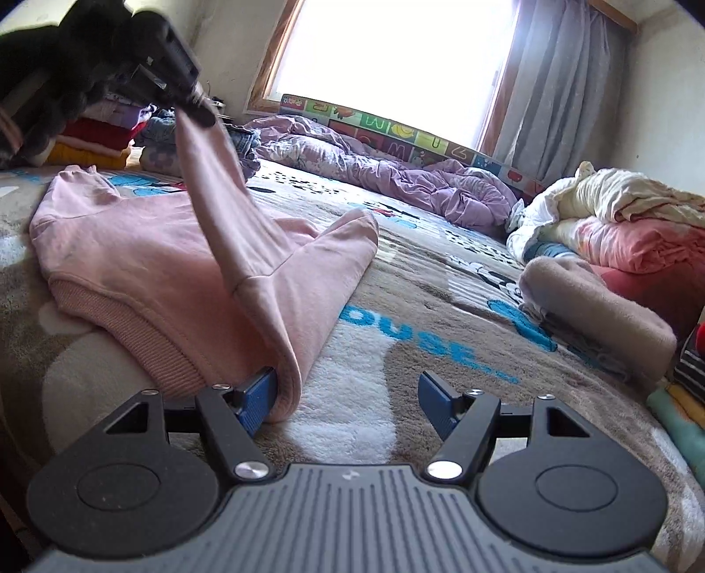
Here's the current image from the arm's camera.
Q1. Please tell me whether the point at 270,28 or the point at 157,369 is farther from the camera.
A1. The point at 270,28.

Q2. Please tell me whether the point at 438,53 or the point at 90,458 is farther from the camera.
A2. The point at 438,53.

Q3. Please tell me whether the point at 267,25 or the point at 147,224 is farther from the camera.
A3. The point at 267,25.

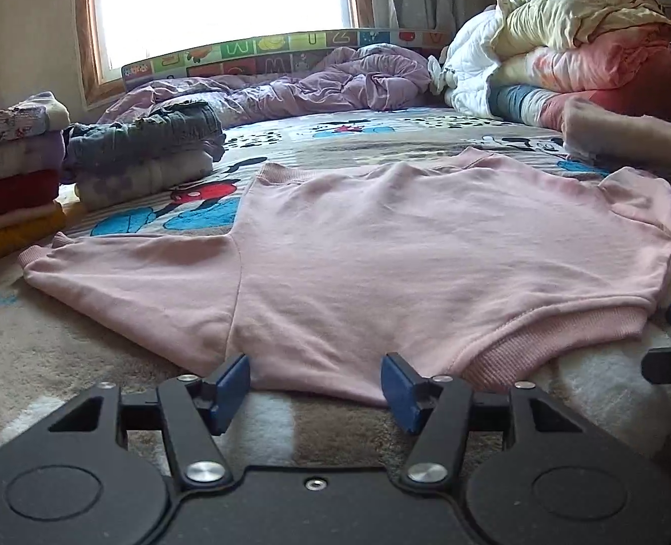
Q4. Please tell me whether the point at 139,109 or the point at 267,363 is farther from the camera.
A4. The point at 139,109.

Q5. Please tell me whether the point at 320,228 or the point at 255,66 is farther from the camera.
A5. The point at 255,66.

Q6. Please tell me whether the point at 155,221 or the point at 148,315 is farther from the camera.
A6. The point at 155,221.

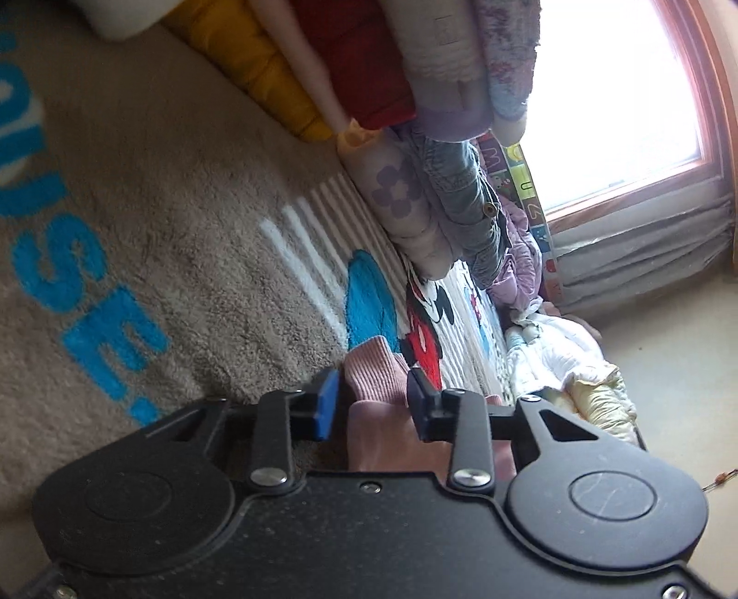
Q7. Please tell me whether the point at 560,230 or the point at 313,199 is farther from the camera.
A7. The point at 560,230.

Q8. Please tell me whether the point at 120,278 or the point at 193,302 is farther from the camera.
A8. The point at 193,302.

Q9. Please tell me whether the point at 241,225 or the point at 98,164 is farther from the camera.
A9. The point at 241,225.

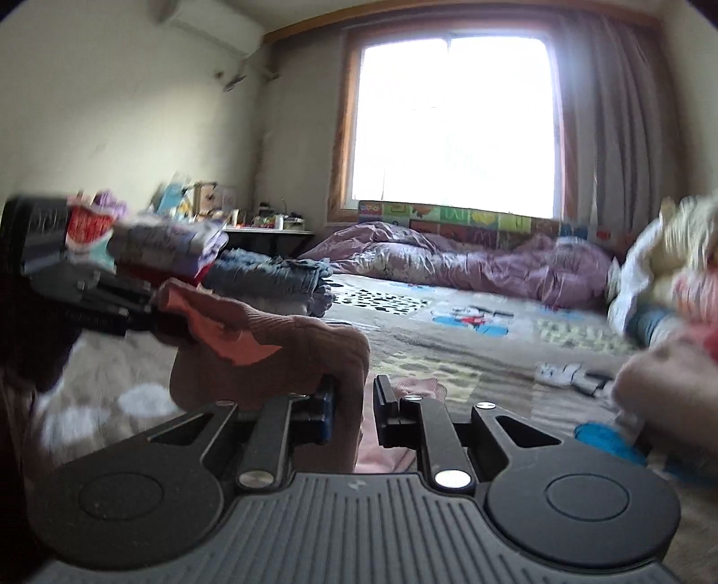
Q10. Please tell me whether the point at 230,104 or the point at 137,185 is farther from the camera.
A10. The point at 230,104.

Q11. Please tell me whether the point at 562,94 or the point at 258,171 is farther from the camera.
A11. The point at 258,171.

